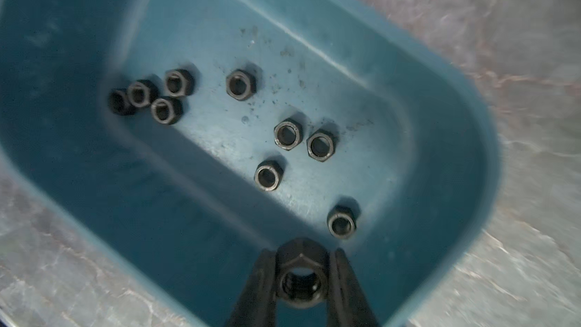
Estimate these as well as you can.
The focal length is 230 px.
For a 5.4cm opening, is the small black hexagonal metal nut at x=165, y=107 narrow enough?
Yes.
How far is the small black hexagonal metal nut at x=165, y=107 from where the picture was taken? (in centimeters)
Approx. 17.4cm.
